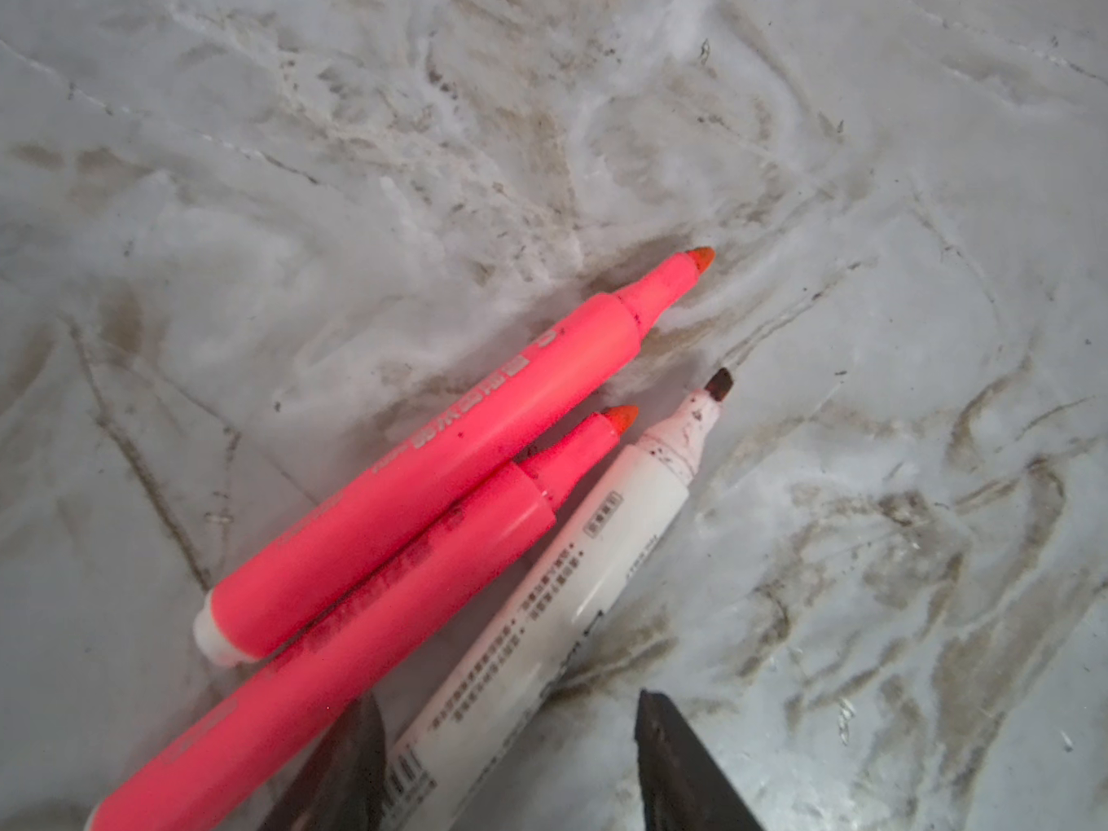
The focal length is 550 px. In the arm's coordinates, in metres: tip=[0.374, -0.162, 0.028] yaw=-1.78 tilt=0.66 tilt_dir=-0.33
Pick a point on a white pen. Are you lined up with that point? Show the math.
White pen: pixel (468, 725)
Spot straight below the gripper: (517, 721)
Gap right in the image ≈ -0.008 m
Gap up in the image ≈ 0.000 m
Image right, in the arm's axes = (cos(yaw), sin(yaw)) = (cos(-1.78), sin(-1.78)) = (-0.208, -0.978)
Image up, in the arm's axes = (-sin(yaw), cos(yaw)) = (0.978, -0.208)
Move = gap right × image right + gap up × image up = -0.008 × (-0.208, -0.978) + 0.000 × (0.978, -0.208) = (0.002, 0.008) m
Goal = tip + move = (0.374, -0.162) + (0.002, 0.008) = (0.376, -0.154) m
Length of the move = √(0.002² + 0.008²) = 0.008 m
Lined up (within 0.02 m)? 0.008 < 0.02, so yes
